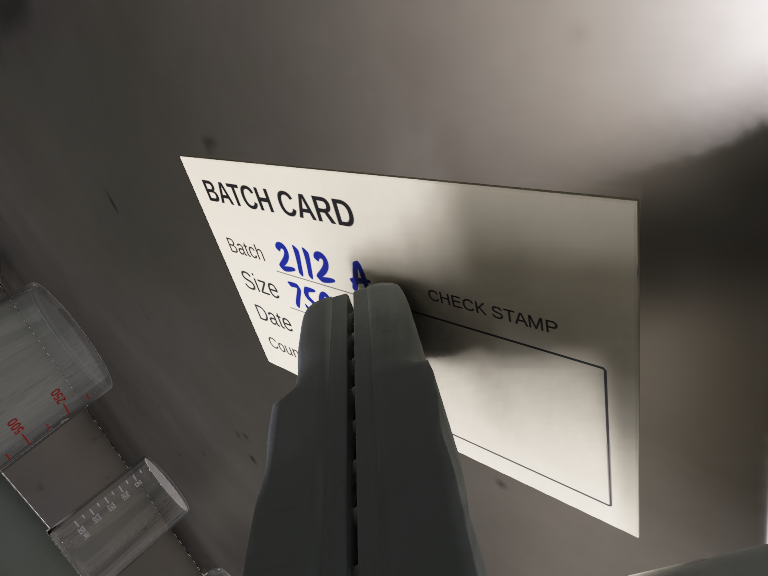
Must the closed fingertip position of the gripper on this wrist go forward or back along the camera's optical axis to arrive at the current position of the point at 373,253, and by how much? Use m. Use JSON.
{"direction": "back", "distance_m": 0.022}

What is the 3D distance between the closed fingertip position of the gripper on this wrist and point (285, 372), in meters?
0.065

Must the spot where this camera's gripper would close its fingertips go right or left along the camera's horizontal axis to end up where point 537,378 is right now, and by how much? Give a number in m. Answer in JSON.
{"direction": "right", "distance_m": 0.035}

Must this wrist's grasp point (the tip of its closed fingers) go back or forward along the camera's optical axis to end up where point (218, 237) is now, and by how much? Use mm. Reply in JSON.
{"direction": "forward", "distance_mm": 26}

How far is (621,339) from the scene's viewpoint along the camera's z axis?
92mm

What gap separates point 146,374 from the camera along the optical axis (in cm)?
34.7

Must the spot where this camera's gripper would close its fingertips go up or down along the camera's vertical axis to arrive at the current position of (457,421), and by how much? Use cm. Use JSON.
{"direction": "down", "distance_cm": 3.1}

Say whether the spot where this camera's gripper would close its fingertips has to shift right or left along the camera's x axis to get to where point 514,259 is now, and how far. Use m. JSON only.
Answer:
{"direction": "right", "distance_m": 0.028}

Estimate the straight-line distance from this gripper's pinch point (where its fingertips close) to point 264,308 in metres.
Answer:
0.045

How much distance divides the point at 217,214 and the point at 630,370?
0.389 ft

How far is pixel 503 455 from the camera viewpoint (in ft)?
0.436

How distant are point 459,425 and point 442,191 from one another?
64 millimetres

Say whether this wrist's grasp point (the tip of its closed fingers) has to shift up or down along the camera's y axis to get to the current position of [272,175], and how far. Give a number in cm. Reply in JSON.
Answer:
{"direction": "up", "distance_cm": 2.8}

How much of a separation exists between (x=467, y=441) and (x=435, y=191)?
6.8cm

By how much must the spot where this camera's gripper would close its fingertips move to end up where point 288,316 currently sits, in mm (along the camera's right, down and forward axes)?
(-23, 7, 23)

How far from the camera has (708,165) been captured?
70mm

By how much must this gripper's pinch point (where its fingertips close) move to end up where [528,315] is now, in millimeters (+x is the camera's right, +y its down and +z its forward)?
(32, 4, -43)

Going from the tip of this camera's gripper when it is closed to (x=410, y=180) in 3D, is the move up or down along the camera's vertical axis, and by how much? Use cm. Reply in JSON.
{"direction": "up", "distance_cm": 2.1}

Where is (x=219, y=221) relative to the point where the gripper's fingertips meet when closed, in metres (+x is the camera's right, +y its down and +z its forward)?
(-0.043, -0.020, 0.020)

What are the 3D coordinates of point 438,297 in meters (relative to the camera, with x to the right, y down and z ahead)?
(0.011, 0.002, 0.118)
